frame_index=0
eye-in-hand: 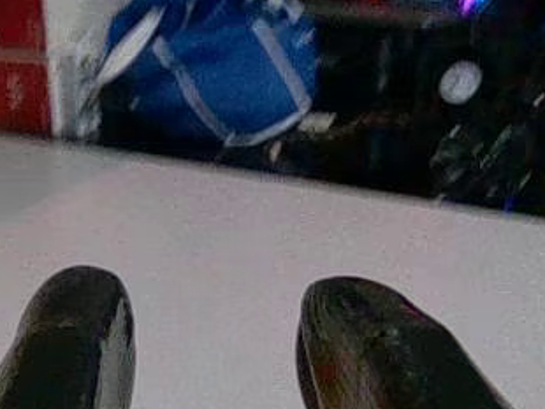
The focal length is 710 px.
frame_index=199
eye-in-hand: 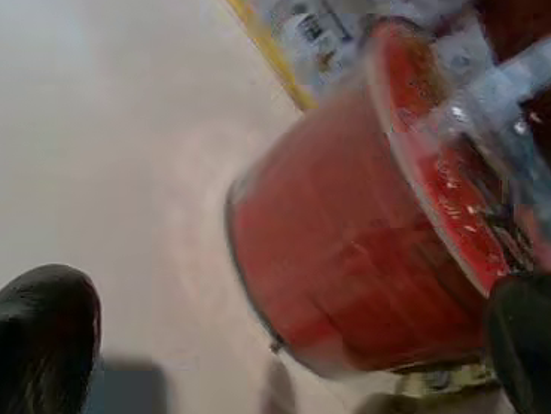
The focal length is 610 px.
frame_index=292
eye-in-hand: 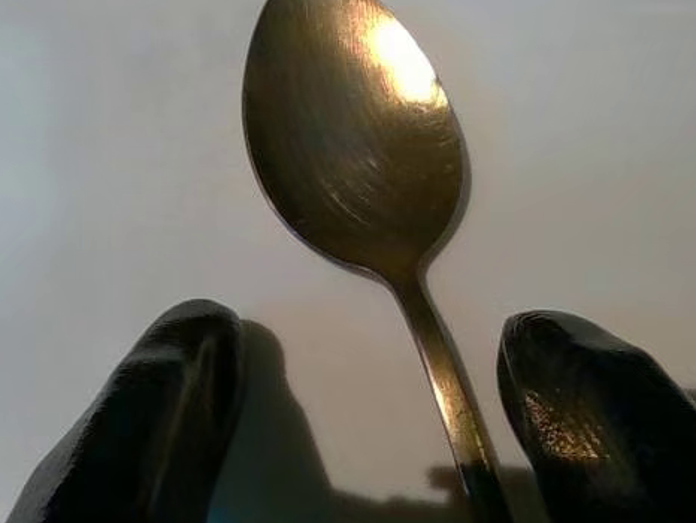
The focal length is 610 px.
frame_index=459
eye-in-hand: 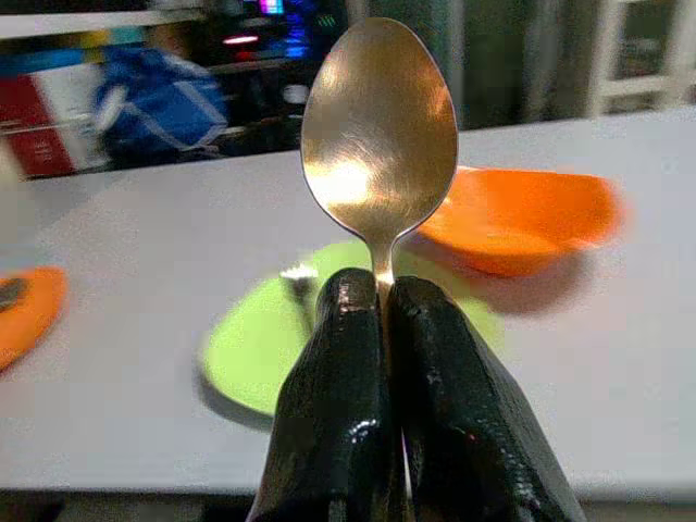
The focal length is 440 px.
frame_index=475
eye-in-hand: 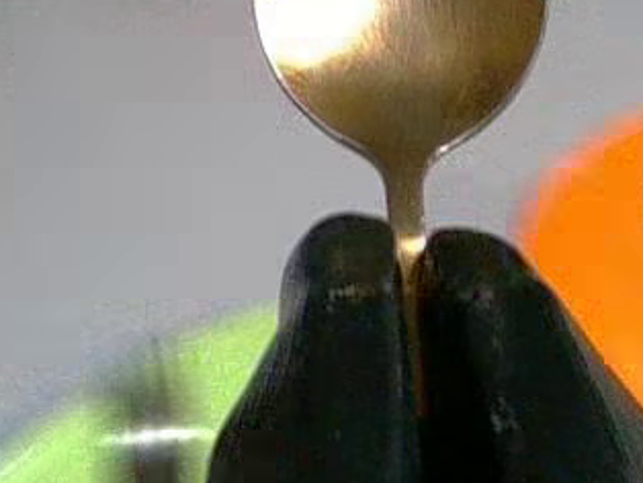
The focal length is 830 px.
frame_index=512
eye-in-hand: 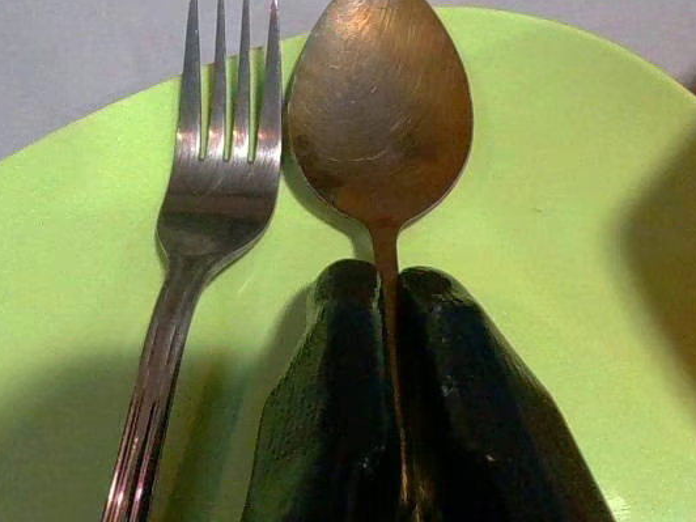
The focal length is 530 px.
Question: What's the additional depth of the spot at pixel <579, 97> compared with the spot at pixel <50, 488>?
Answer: ~22 millimetres

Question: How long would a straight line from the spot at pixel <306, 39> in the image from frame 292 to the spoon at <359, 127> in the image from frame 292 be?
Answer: ~22 millimetres

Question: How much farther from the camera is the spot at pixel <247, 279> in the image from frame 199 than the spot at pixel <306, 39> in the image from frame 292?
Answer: 86 millimetres

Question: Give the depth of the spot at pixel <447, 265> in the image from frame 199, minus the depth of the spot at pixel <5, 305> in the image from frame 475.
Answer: -152 millimetres

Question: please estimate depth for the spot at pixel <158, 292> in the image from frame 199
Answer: ~180 millimetres

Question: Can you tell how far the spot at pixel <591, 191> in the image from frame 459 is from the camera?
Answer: ~397 millimetres

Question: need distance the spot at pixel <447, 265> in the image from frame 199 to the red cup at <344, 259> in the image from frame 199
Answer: ~33 millimetres

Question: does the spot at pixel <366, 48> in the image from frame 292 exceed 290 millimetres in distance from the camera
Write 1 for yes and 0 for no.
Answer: 0

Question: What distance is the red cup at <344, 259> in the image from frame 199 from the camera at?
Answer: ~182 millimetres

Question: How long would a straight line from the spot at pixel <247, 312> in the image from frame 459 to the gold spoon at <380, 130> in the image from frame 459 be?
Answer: ~286 millimetres

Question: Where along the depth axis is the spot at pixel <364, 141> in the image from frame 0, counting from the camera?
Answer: ~914 millimetres

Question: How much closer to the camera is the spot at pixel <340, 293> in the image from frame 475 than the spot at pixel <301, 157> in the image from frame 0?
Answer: 794 millimetres

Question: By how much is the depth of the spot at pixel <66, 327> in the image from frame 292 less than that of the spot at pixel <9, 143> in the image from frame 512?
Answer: 24 millimetres

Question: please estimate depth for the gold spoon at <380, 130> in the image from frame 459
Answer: ~118 millimetres

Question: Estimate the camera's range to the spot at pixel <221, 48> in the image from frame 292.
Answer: ~126 millimetres

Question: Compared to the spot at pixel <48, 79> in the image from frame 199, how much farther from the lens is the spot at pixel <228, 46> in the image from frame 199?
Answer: ~96 millimetres

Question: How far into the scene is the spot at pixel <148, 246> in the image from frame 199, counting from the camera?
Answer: ~186 millimetres

